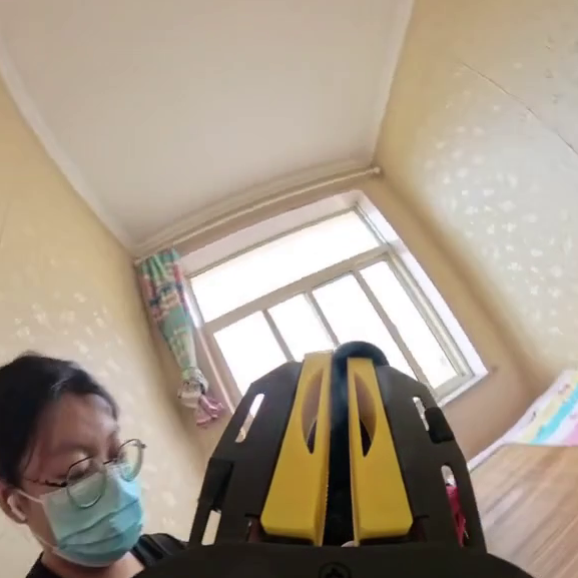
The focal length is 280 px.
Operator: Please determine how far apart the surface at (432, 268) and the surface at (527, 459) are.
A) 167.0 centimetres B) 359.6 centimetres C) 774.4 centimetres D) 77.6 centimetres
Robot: A
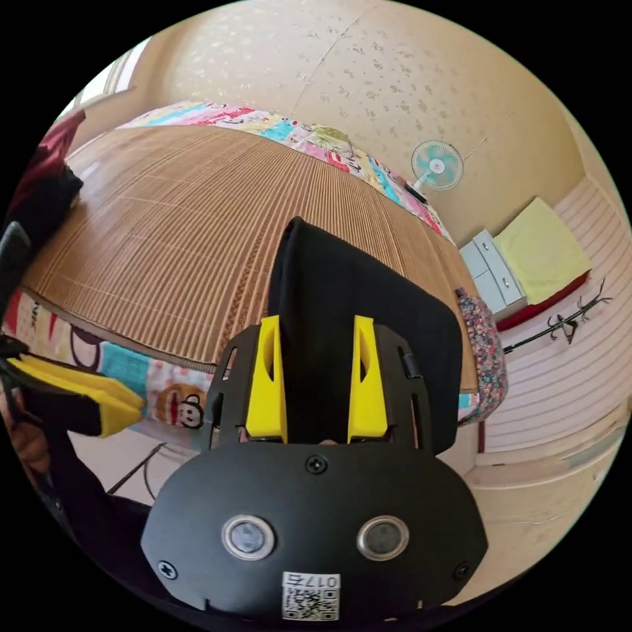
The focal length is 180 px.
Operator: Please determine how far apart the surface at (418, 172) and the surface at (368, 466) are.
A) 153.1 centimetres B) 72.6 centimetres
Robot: A
